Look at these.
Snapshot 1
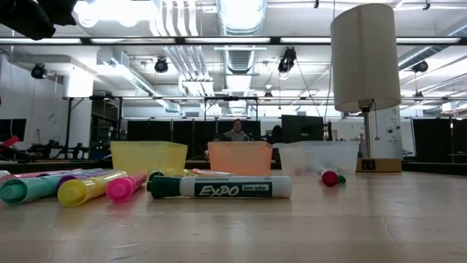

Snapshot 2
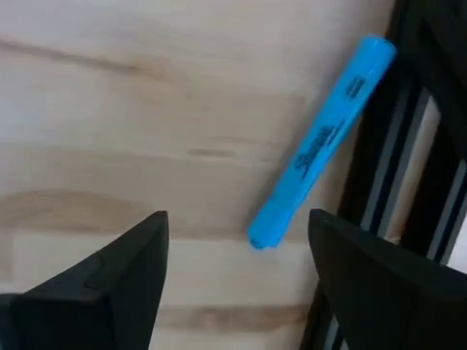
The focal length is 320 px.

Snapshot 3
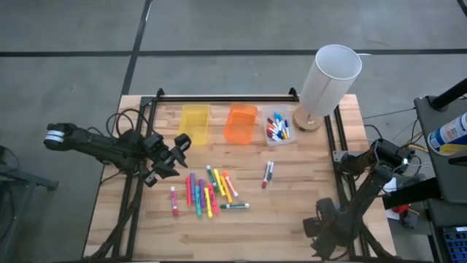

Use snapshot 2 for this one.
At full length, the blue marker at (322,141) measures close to 11.9 cm.
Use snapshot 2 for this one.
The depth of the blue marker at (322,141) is 15.6 cm.
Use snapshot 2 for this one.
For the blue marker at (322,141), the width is 1.7 cm.
